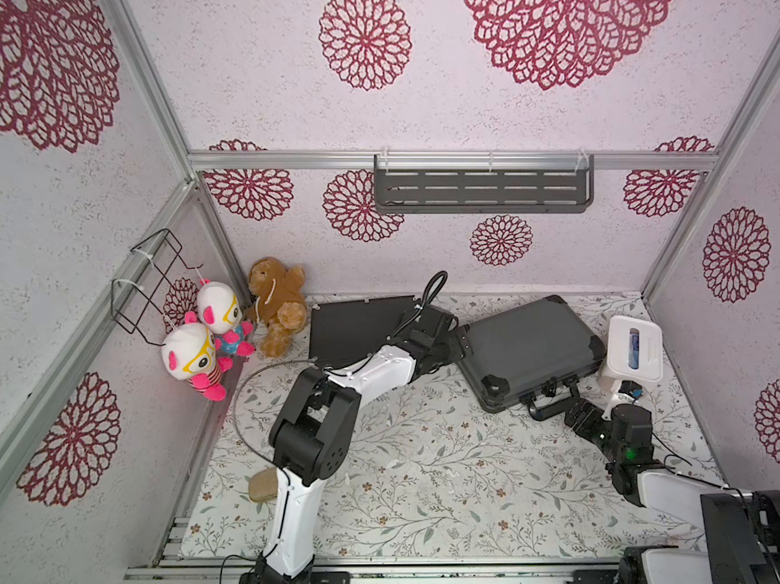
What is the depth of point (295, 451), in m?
0.555
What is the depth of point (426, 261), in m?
1.200
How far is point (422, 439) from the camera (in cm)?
95.4
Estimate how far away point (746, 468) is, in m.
0.864
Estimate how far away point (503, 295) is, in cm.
125.7
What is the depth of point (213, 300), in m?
0.970
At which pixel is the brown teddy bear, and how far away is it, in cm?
(280, 308), 100.2 cm
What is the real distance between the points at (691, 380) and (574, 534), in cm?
56.0
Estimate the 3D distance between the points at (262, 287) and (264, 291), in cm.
1.1
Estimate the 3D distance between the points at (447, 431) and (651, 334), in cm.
56.2
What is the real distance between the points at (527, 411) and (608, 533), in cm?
29.1
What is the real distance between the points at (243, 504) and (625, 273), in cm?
115.9
